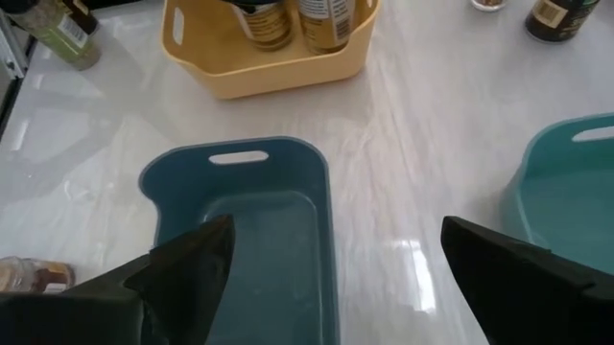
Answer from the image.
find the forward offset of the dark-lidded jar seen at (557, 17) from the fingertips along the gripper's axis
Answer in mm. 237 millimeters
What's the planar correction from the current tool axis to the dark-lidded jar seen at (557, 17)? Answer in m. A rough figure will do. Right: 0.23 meters / up: 0.09 meters
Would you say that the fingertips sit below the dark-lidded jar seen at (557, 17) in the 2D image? Yes
